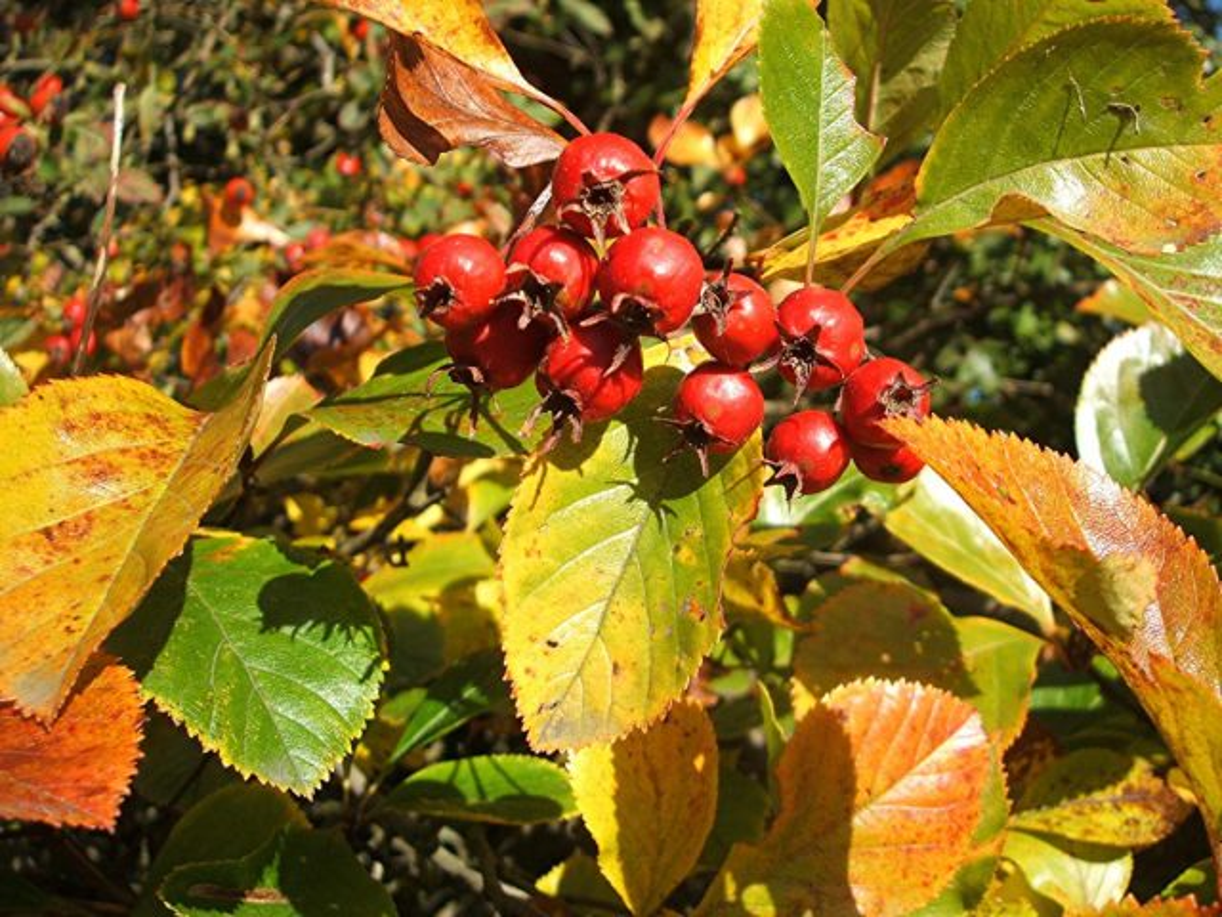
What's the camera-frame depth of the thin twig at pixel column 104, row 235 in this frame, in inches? 11.8
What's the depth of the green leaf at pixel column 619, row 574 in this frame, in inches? 9.9
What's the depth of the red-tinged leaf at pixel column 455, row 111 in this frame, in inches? 10.3
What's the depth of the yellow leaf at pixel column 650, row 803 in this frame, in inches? 11.5
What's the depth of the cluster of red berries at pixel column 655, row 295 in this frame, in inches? 9.2
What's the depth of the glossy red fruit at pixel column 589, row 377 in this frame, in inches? 9.4
